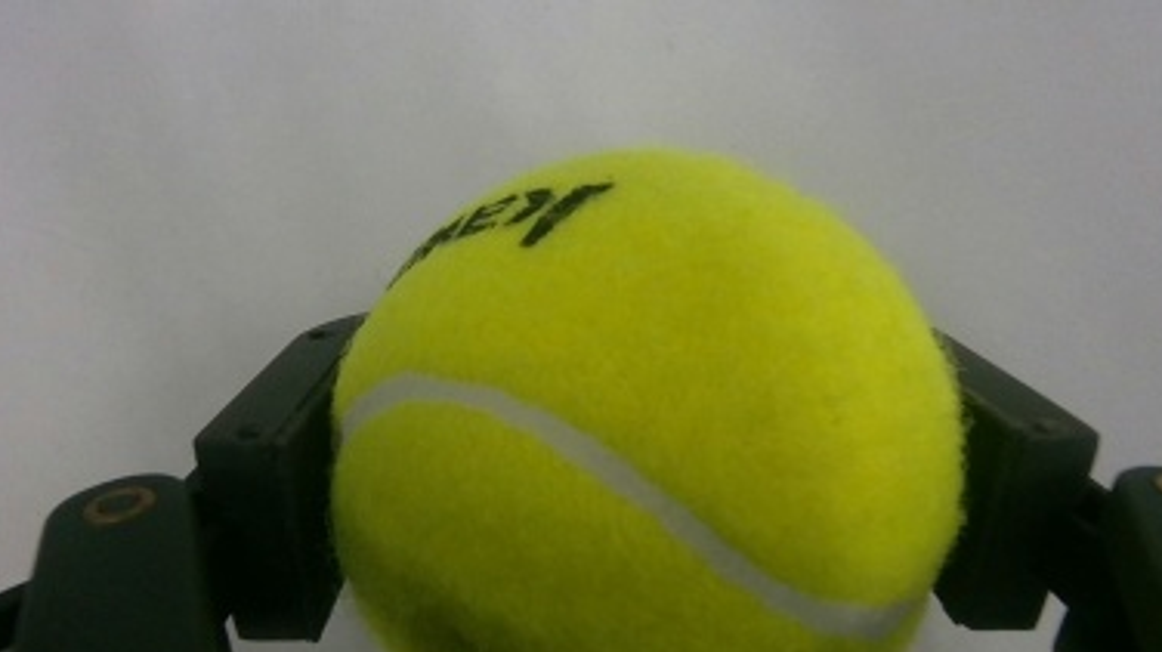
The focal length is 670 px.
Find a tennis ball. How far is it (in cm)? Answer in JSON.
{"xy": [650, 424], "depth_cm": 5.7}
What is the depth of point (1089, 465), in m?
0.072
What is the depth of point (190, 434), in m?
0.119
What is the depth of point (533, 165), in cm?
11.6
